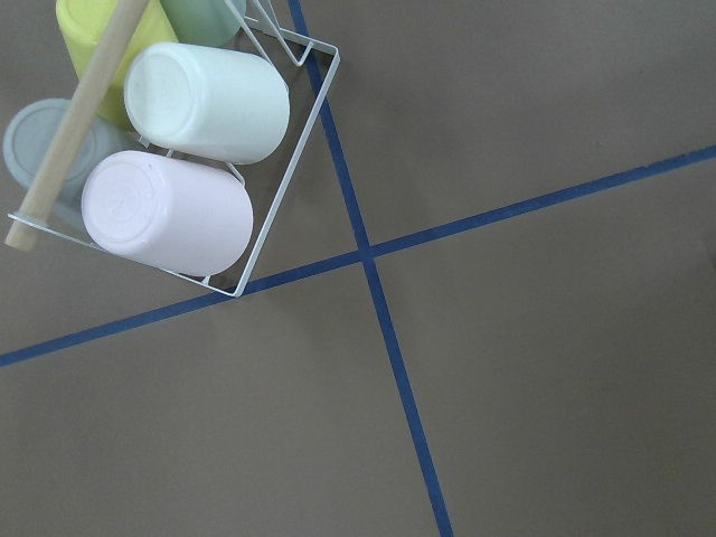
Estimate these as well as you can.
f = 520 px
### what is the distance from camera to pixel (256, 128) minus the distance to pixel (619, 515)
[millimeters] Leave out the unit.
-54

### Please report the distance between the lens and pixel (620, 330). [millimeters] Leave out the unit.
402

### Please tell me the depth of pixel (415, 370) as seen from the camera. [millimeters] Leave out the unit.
413

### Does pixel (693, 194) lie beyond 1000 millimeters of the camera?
No

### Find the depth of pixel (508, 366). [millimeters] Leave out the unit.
407

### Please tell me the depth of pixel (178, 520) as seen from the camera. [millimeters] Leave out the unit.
416

